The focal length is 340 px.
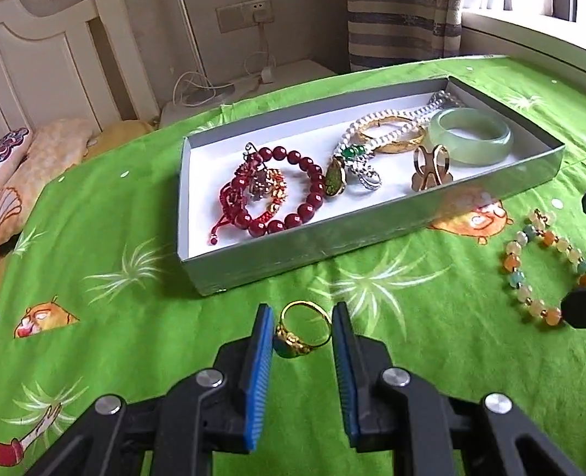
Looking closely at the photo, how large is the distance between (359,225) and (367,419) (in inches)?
5.21

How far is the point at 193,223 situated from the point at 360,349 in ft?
0.58

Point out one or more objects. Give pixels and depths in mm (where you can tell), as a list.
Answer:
- grey tray [305,250]: 194 mm
- gold ring [291,341]
- red bead bracelet [315,179]
- jade bangle [469,154]

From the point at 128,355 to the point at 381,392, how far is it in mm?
160

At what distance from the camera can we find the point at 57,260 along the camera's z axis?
0.840 feet

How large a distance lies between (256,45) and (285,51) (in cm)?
10.3

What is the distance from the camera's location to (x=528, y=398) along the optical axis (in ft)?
0.39

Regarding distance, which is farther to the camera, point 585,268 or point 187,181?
point 187,181

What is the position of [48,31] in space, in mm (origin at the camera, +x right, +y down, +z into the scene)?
(-745, -614, 670)

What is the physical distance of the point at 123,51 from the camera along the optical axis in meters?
0.80

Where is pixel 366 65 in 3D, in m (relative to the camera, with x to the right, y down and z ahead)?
(0.192, -0.455, 0.794)

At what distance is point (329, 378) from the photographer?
0.15 meters

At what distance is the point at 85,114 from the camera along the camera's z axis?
34.85 inches

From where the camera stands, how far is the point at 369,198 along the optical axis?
9.31 inches

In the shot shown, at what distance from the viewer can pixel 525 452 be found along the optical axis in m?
0.05

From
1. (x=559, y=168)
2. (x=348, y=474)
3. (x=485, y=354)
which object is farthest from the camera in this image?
(x=559, y=168)

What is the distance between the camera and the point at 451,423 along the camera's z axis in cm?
6.7
